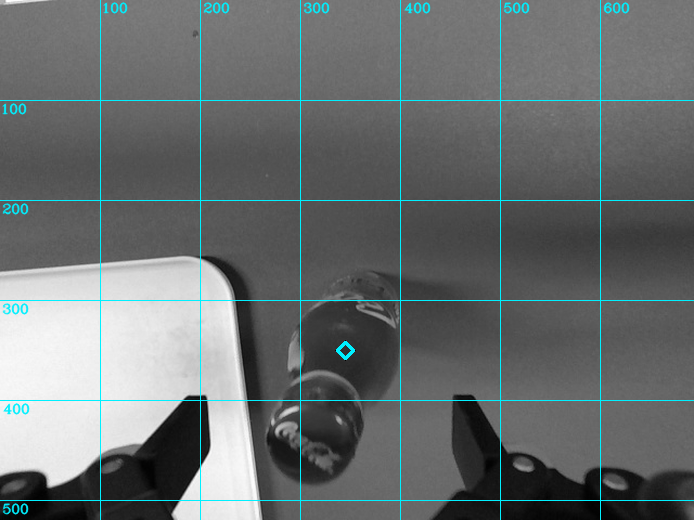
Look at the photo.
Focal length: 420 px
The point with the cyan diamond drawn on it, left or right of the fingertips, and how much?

Right: 0.3 inches.

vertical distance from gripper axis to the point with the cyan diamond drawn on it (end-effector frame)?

Up: 0.8 inches.

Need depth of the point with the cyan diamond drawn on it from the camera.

6.1 inches.

